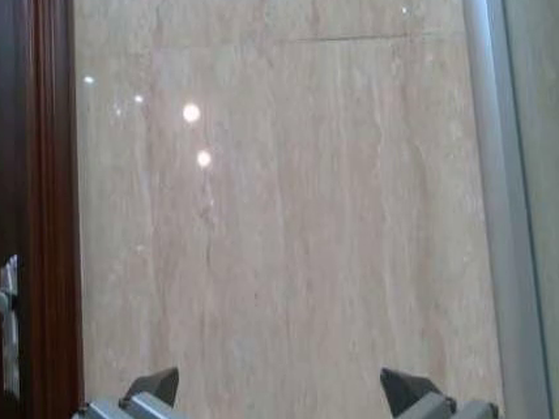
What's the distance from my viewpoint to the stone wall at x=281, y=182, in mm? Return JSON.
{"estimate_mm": 536}
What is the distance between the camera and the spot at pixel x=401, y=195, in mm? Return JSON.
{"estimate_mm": 551}
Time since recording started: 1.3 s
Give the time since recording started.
The time since recording started is 1.3 s.
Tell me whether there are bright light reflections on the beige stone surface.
Yes, there are.
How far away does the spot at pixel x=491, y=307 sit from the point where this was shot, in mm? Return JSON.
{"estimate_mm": 544}
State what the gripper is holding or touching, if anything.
The gripper isn't visibly holding or touching anything.
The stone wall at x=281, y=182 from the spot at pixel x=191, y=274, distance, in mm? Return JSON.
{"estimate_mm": 141}
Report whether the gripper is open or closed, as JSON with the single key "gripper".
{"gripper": "open"}
